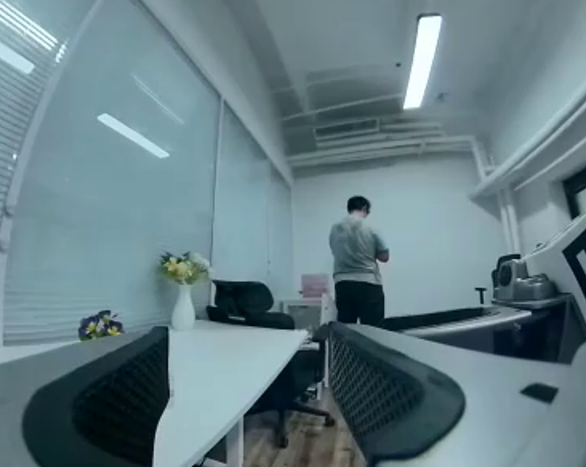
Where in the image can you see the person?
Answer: (359, 264)
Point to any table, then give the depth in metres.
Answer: (223, 359), 0.67 metres
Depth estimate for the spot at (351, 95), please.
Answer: approx. 3.04 metres
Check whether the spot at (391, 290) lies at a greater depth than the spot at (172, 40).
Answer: yes
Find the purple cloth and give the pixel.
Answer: no purple cloth in this image
